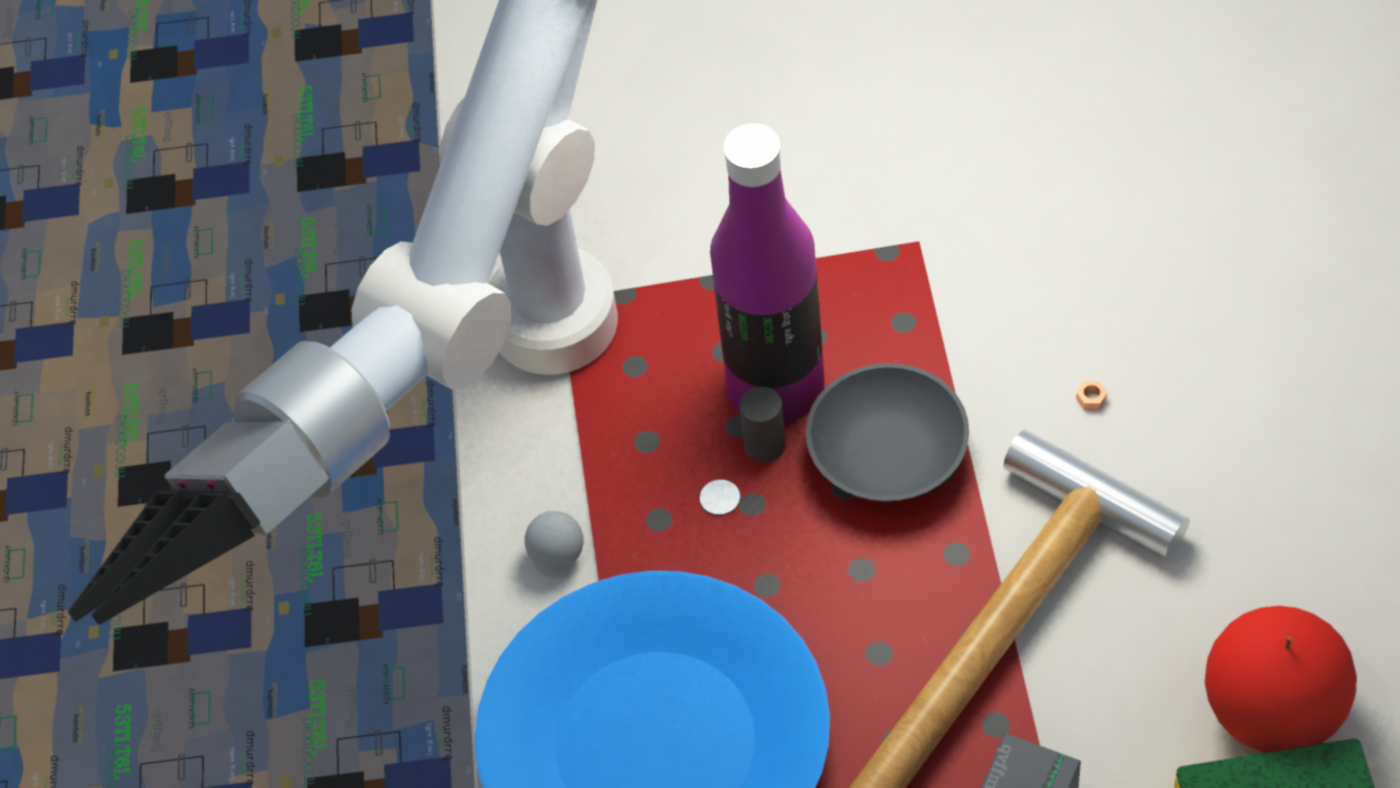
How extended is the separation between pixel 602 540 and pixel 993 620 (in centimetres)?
24.0

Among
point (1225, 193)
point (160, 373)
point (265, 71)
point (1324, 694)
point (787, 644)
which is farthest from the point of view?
point (265, 71)

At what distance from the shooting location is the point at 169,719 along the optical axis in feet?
8.256

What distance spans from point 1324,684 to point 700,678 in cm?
34.6

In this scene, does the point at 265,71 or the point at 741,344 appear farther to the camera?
the point at 265,71

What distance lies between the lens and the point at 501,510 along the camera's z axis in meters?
1.582

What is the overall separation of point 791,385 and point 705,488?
80 mm

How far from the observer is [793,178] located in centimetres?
170.3

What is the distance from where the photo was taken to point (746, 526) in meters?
1.560

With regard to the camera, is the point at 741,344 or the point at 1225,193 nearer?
the point at 741,344

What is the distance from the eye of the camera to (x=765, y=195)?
1.437 meters

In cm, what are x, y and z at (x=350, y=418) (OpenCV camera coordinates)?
(-18.6, 1.3, 140.6)

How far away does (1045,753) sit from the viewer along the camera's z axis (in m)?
1.422

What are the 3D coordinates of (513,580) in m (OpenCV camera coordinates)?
(-0.110, 0.110, 1.554)

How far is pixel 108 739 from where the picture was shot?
251.0 cm

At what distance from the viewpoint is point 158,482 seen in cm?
266.8

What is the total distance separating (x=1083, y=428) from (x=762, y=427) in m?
0.195
